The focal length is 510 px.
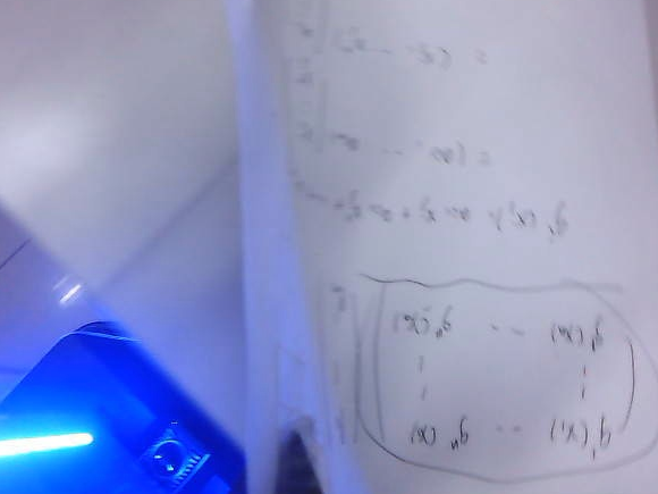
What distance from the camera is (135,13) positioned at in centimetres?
21.4

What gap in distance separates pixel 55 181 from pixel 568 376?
7.90 inches

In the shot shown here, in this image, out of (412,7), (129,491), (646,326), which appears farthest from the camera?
(129,491)

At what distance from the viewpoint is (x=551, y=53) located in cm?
19.8

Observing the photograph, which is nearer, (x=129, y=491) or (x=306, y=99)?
(x=306, y=99)

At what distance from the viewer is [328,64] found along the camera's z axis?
20.2 cm

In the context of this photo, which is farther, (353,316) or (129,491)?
(129,491)

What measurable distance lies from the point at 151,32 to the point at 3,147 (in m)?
0.074

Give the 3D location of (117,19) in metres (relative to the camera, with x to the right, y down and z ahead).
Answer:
(-0.088, -0.094, 0.214)

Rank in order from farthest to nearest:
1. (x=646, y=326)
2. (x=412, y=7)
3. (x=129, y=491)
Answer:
(x=129, y=491)
(x=412, y=7)
(x=646, y=326)

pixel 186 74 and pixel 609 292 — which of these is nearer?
pixel 609 292

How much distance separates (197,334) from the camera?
185mm

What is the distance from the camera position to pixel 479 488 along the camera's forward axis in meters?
0.168

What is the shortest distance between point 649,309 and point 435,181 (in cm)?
8.5

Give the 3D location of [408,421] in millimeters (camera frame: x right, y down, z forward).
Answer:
(27, 58, 173)

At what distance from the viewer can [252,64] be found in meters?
0.204

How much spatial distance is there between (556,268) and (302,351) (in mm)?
94

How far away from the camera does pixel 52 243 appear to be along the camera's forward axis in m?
0.195

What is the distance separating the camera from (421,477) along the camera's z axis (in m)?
0.170

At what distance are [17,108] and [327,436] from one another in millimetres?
176

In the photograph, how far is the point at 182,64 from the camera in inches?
8.18

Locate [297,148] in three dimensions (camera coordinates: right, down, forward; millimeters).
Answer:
(-12, -38, 196)

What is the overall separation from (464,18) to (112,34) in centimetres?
14.3
